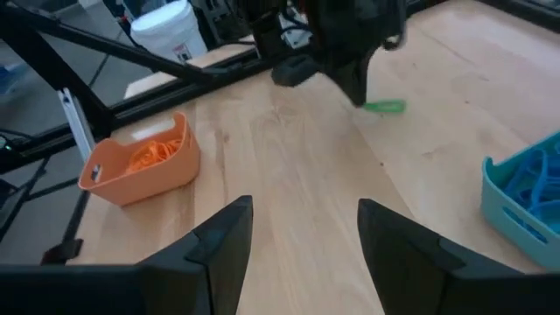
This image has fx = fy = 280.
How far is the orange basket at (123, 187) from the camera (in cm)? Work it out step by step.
True size ~ 16.0 cm
Edges: (80, 186), (196, 142)
Size in the image = sqrt((196 - 80)**2 + (186 - 142)**2) = 124 px
Depth = focal length * true size / size in the image = 280 * 16.0 / 124 = 36.1 cm
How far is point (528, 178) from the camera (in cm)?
24.2
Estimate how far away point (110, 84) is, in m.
2.881
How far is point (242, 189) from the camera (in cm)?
36.3
